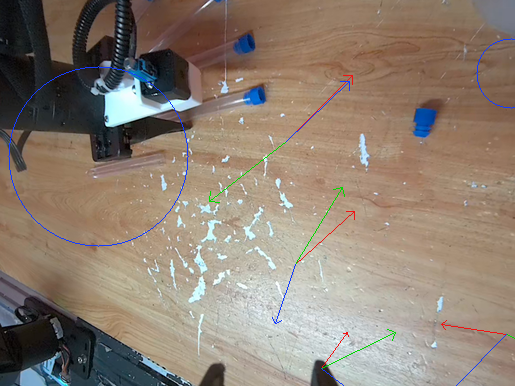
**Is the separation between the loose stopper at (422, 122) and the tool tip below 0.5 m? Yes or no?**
yes

